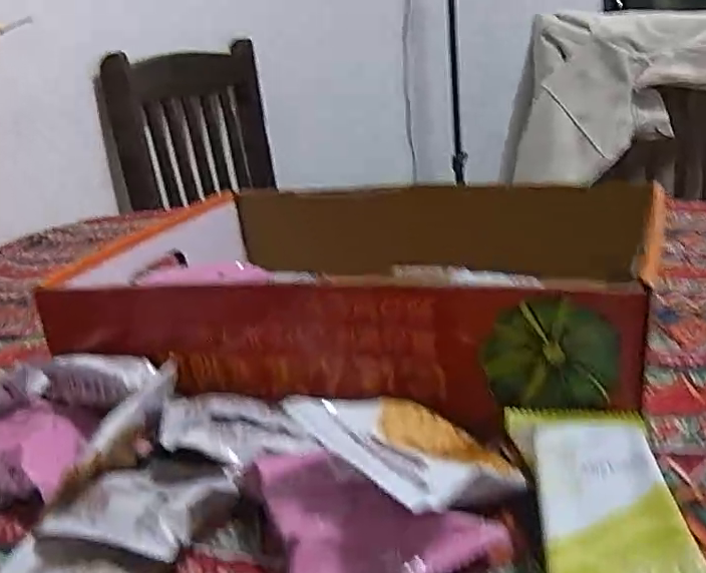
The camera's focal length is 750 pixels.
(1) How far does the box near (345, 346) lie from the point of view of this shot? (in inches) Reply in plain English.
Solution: The camera sees the box near (345, 346) at a depth of 13.1 inches.
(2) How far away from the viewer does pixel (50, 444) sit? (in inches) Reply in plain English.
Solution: From the viewpoint of this photo, pixel (50, 444) is 12.6 inches away.
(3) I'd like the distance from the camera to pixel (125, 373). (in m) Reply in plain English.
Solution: Pixel (125, 373) appears at a camera distance of 0.341 metres.
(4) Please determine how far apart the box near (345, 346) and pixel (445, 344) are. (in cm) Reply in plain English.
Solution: Measured in 3D, the distance from the box near (345, 346) to pixel (445, 344) is 4.7 centimetres.
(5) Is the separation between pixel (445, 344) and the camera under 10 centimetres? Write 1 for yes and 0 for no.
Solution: 0
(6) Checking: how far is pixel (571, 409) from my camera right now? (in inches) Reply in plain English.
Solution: Looking through the camera, pixel (571, 409) is about 11.8 inches away.
